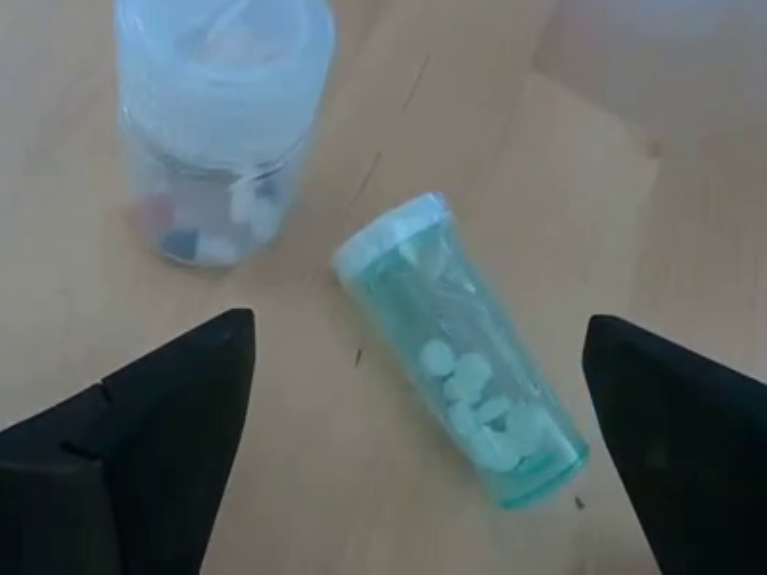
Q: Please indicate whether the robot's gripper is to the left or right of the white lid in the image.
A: right
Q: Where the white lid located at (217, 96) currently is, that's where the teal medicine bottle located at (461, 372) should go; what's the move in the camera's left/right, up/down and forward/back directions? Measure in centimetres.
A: left by 4.1, up by 4.8 and back by 4.2
